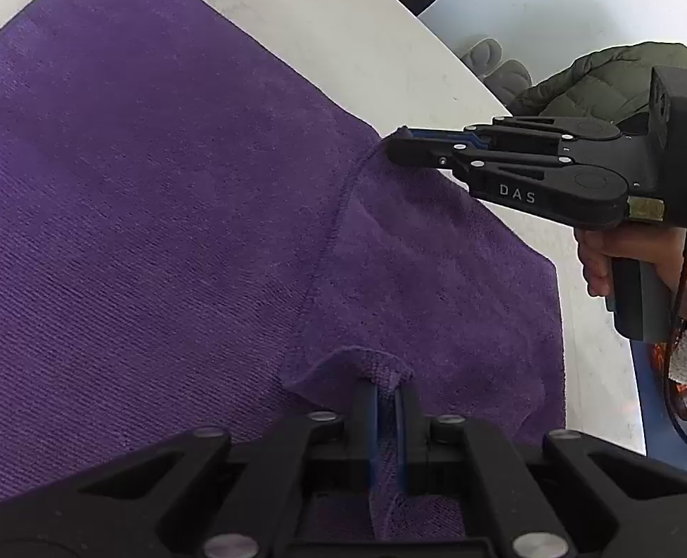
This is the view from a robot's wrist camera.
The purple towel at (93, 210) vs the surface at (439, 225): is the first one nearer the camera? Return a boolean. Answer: True
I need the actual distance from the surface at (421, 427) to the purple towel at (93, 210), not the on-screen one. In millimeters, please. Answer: Going straight from the surface at (421, 427) to the purple towel at (93, 210) covers 154 mm.
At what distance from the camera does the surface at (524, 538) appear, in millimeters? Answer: From where the picture was taken, the surface at (524, 538) is about 60 mm away.
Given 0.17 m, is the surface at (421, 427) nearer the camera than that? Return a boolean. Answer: True
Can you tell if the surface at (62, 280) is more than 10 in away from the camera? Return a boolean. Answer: False
